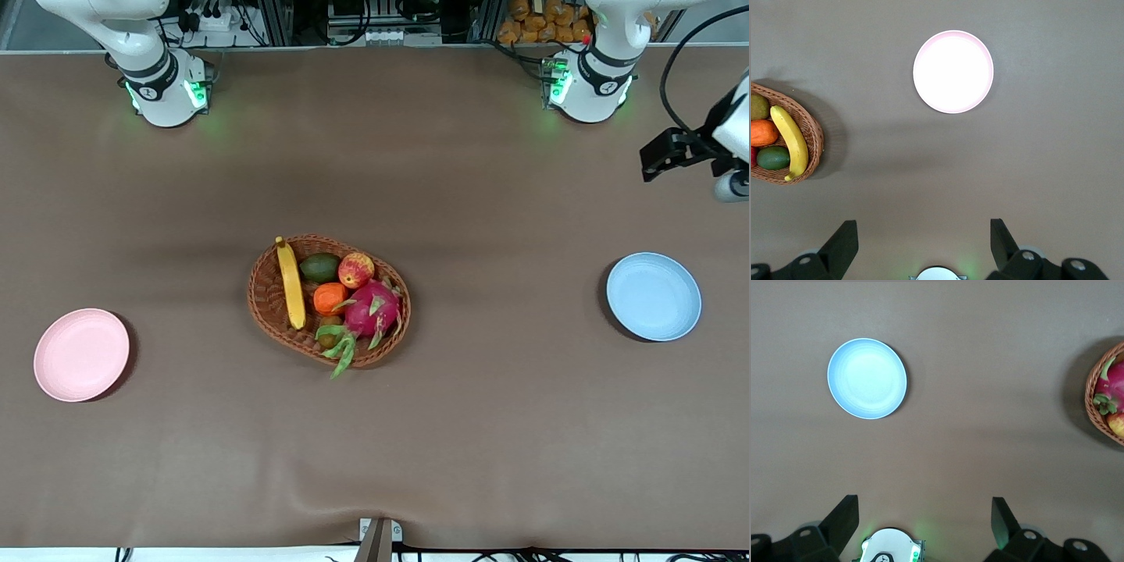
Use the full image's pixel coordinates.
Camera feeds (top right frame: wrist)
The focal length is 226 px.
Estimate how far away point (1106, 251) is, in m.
0.668
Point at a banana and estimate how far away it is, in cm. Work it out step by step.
Position in the image: (790, 141)
Edges: (784, 110), (798, 176)
Apparent span = √((798 - 784)² + (176 - 110)²) = 67 px
Real span ≈ 17.5 cm
Depth = focal length · real span / apparent span = 226 · 17.5 / 67 = 59.0 cm
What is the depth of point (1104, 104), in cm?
57.0
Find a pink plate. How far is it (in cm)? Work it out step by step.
Position in the image: (952, 70)
Edges: (949, 30), (957, 113)
Apparent span = √((957 - 949)² + (113 - 30)²) = 83 px
Real span ≈ 19.9 cm
Depth = focal length · real span / apparent span = 226 · 19.9 / 83 = 54.2 cm
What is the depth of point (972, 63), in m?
0.556
